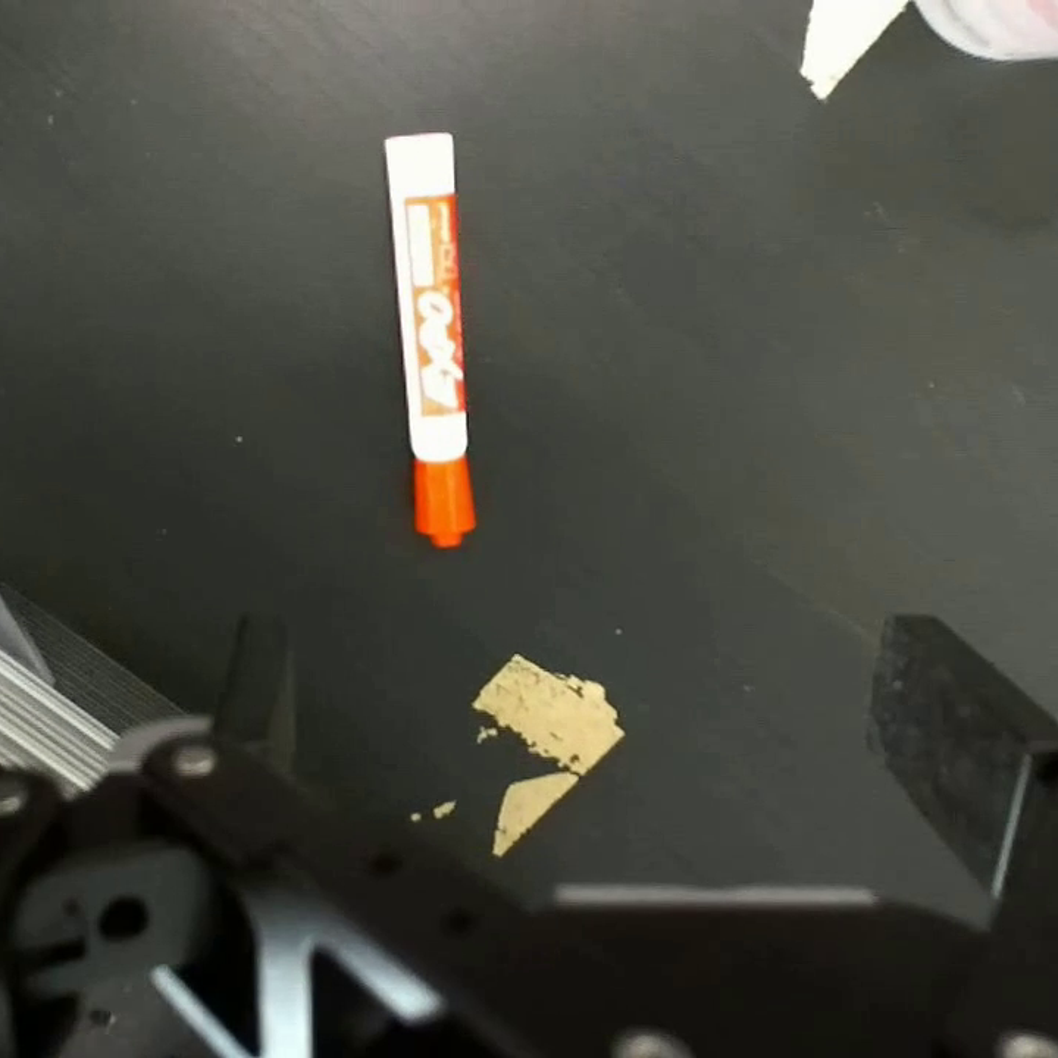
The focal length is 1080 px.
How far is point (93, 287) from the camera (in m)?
0.324
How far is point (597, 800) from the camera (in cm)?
38.7
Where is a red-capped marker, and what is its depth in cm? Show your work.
Location: (435, 338)
Endpoints: (417, 134), (452, 547)
Span in pixels = √((452 − 417)² + (547 − 134)²) = 414 px
Real span ≈ 12.7 cm
Depth = focal length × real span ÷ span in pixels = 1080 × 12.7 ÷ 414 = 33.1 cm
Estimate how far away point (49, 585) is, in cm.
35.3
